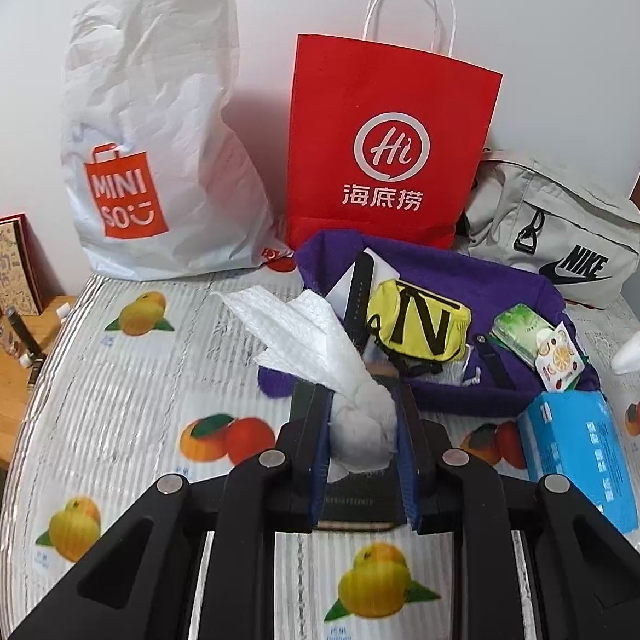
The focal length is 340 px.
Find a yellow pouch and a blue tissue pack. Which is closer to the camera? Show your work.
Yellow pouch: pixel (421, 326), depth ≈ 33.1 cm
Blue tissue pack: pixel (580, 454), depth ≈ 22.2 cm
Depths: 22.2 < 33.1
Closer to the camera: blue tissue pack
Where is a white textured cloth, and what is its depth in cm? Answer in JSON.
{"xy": [306, 336], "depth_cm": 13.4}
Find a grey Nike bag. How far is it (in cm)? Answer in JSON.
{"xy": [558, 224], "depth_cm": 39.2}
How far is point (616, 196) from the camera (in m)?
0.427
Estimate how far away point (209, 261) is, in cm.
34.3
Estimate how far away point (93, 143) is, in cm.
20.1
